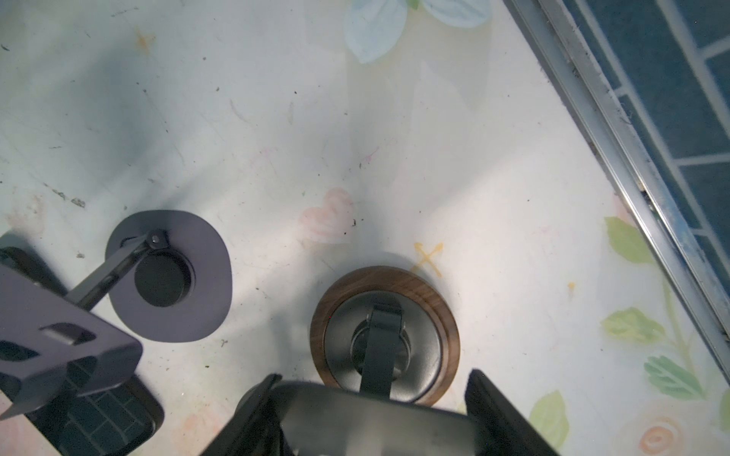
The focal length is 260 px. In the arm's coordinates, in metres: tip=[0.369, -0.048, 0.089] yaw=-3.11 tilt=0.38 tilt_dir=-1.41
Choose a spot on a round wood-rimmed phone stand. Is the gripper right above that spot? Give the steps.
Round wood-rimmed phone stand: at (386, 279)
Spot straight below the gripper: (373, 307)
Error right in the image ~ 0.009 m
Error up in the image ~ 0.023 m
Image right, in the arm's axes = (cos(yaw), sin(yaw)) = (cos(-3.11), sin(-3.11)) = (-1.000, -0.032)
Image up, in the arm's axes = (-sin(yaw), cos(yaw)) = (0.032, -1.000)
Move = error right * image right + error up * image up = 0.009 * (-1.000, -0.032) + 0.023 * (0.032, -1.000) = (-0.008, -0.023) m
New position = tip + move = (0.369, -0.048) + (-0.008, -0.023) = (0.361, -0.071) m
Distance to move = sqrt((-0.008)**2 + (-0.023)**2) = 0.024 m
Lined up (within 0.02 m)? 0.024 >= 0.02, so no
